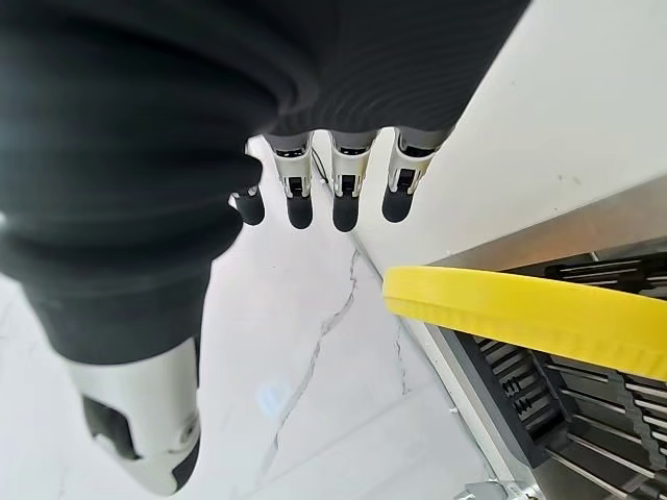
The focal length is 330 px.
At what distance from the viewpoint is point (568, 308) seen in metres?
0.128

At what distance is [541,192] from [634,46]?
0.283 ft

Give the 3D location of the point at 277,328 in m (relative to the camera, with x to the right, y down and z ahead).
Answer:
(-0.059, 0.092, 0.486)

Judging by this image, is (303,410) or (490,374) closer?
(490,374)

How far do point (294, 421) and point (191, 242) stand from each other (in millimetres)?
479

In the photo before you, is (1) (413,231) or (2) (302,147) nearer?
(2) (302,147)

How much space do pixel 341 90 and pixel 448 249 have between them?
298 millimetres

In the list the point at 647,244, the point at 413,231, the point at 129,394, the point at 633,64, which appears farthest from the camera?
the point at 413,231

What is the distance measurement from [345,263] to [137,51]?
46.4 cm

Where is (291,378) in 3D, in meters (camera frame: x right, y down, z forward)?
(-0.038, 0.164, 0.480)

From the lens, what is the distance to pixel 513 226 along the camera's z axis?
23.0cm

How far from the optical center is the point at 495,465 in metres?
0.464

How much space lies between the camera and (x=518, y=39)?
157mm

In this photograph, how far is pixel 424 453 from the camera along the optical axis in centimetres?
48.0

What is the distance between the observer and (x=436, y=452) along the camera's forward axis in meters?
0.481

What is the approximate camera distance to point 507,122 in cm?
19.0

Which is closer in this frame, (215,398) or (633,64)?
(633,64)

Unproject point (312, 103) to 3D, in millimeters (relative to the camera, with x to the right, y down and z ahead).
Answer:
(-1, -36, 73)

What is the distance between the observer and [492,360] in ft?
1.070

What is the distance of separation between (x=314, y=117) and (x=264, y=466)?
1.672 ft

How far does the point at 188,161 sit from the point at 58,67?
0.057ft

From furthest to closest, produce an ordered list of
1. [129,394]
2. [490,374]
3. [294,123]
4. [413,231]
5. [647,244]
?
[413,231], [490,374], [647,244], [294,123], [129,394]

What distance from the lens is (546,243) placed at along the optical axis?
20.7 cm
